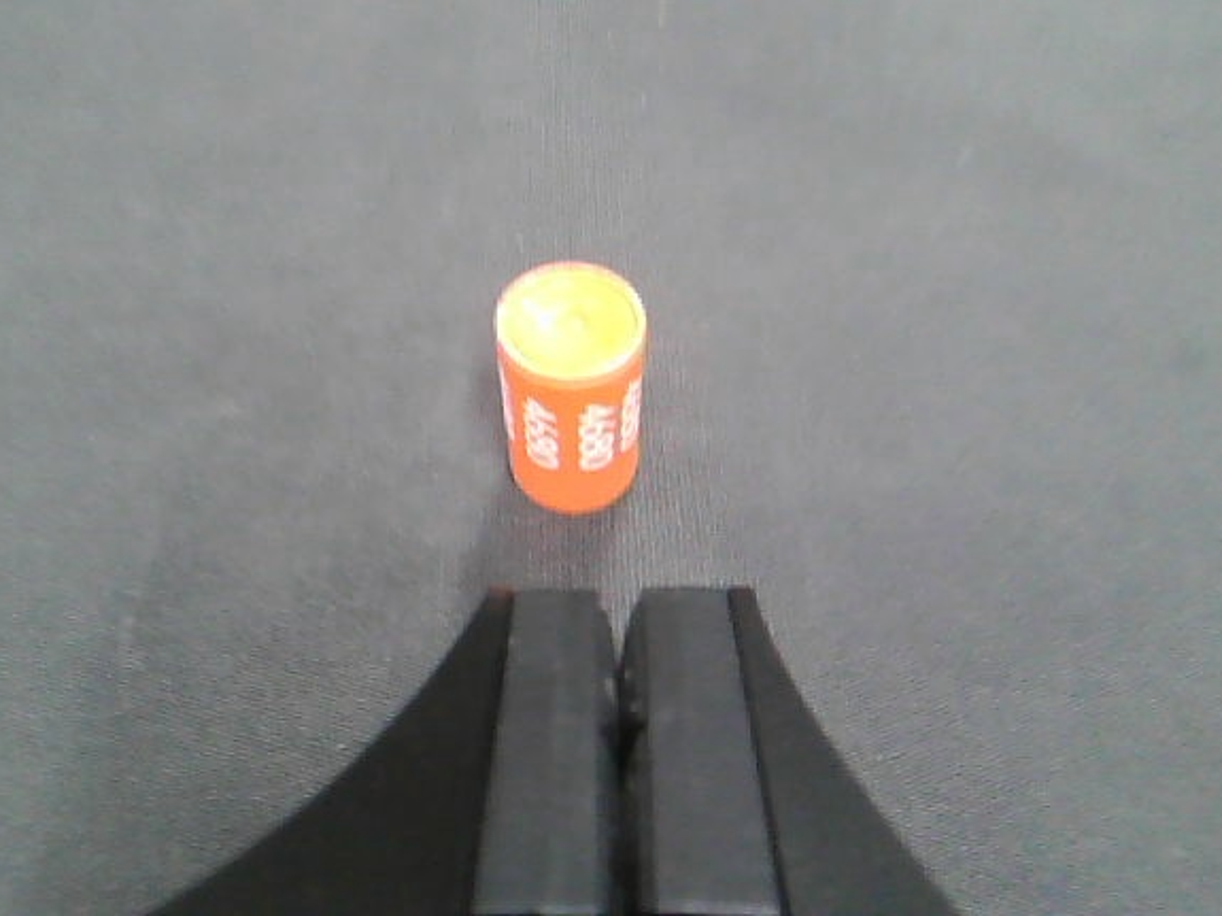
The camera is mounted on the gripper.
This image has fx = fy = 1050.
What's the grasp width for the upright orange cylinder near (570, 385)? 4.2cm
